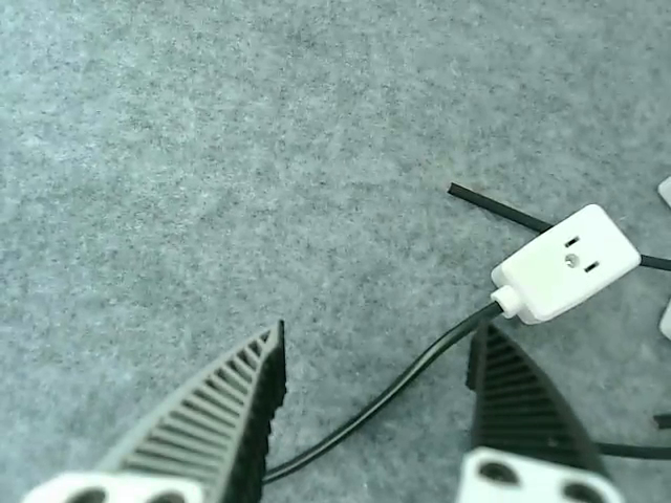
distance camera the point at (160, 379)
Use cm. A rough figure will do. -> Approximately 18cm
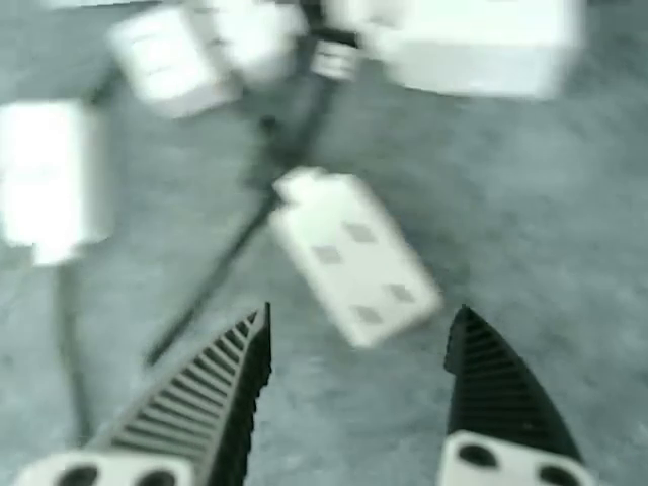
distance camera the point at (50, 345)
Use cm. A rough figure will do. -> Approximately 15cm
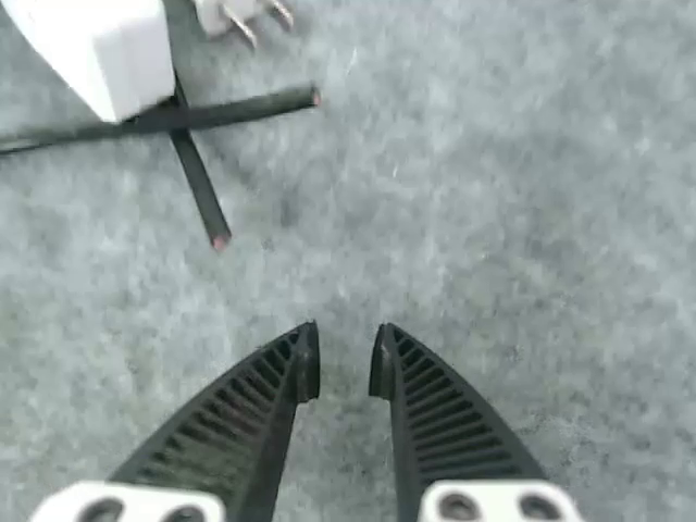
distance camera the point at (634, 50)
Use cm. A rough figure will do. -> Approximately 16cm
